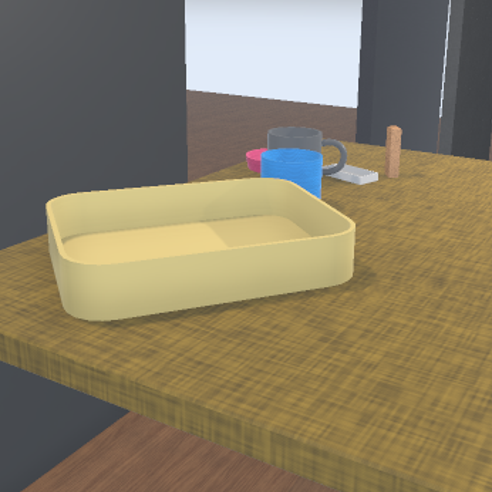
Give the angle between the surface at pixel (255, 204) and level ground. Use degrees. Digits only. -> 90
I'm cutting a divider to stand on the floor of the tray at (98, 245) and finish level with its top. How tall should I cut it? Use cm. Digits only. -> 4.7
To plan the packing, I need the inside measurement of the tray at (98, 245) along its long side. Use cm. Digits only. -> 27.9
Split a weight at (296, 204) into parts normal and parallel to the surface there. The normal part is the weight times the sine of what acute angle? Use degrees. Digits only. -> 0
